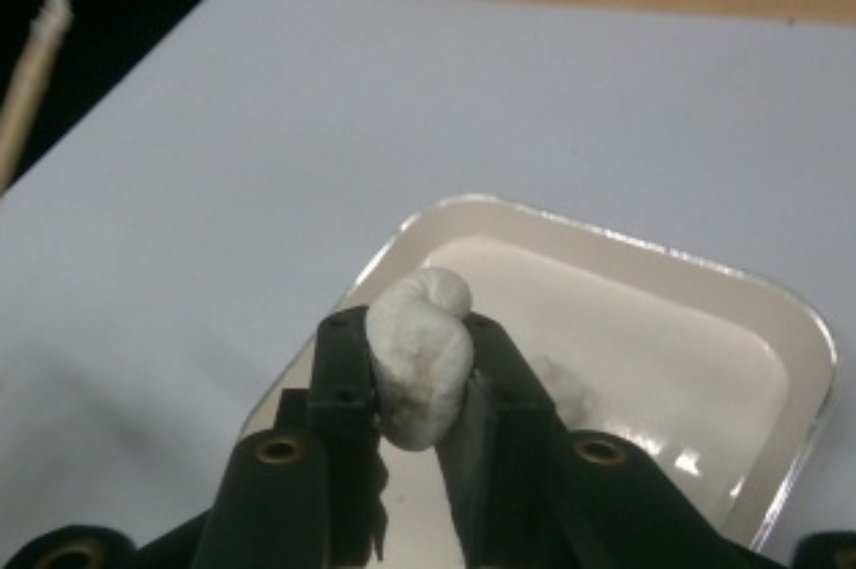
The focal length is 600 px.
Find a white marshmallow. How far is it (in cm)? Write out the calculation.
Pixel: (422, 354)
Endpoints: (373, 359), (471, 359)
Span in the image = 471 - 373 = 98 px
Actual span ≈ 1.5 cm
Distance = focal length · actual span / span in the image = 600 · 1.5 / 98 = 9.2 cm
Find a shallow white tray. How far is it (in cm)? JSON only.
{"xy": [780, 343], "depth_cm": 17.8}
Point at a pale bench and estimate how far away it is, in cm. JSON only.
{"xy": [179, 179], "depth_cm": 35.3}
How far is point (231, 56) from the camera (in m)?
0.410
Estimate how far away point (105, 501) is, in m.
0.246
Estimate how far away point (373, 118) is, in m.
0.318
